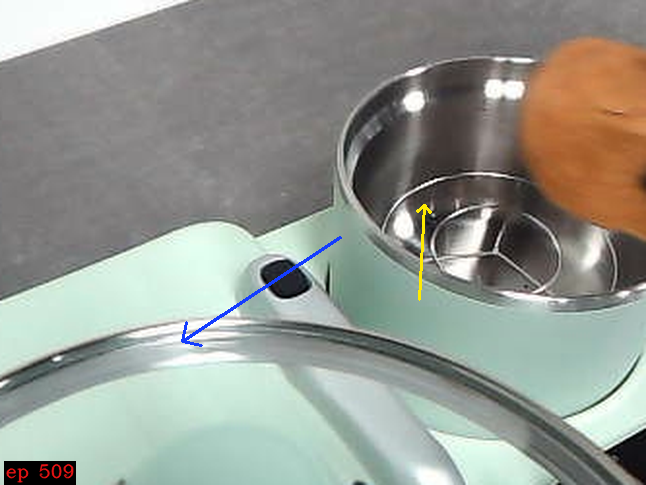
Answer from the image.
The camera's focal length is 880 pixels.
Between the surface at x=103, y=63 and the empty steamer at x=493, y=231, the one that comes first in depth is the empty steamer at x=493, y=231.
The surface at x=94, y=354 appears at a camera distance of 17.2 cm.
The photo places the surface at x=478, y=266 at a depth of 44.2 cm.
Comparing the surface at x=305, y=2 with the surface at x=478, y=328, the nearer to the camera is the surface at x=478, y=328.
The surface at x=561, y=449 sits 16.5 cm from the camera.
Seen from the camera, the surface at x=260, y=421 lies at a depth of 35.3 cm.
